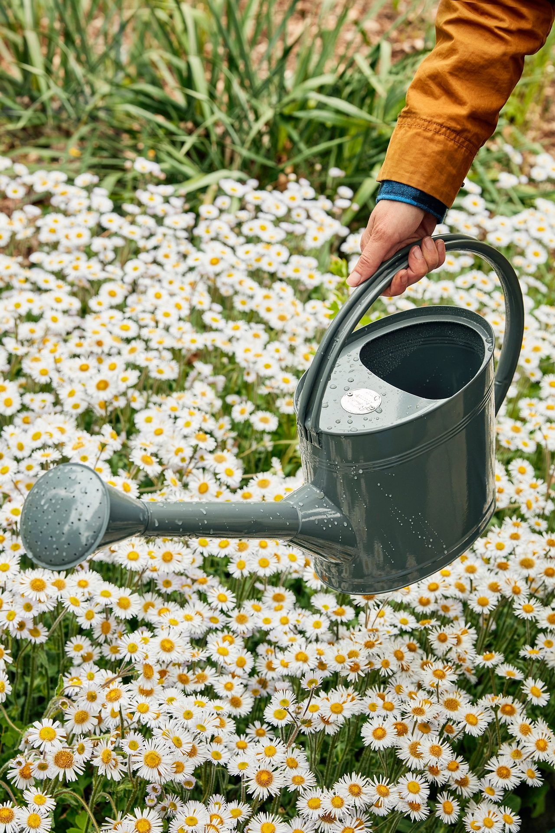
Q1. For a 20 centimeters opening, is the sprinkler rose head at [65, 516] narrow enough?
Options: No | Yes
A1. Yes

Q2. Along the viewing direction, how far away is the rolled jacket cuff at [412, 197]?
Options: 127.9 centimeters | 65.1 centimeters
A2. 127.9 centimeters

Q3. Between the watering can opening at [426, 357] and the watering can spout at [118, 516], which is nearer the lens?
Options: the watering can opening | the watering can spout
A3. the watering can spout

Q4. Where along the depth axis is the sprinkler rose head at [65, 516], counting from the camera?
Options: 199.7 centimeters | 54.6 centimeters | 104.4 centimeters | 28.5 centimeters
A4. 104.4 centimeters

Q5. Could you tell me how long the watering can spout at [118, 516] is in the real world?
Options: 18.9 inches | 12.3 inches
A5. 12.3 inches

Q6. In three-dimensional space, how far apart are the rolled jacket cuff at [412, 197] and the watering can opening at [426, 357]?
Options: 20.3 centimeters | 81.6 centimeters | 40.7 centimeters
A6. 20.3 centimeters

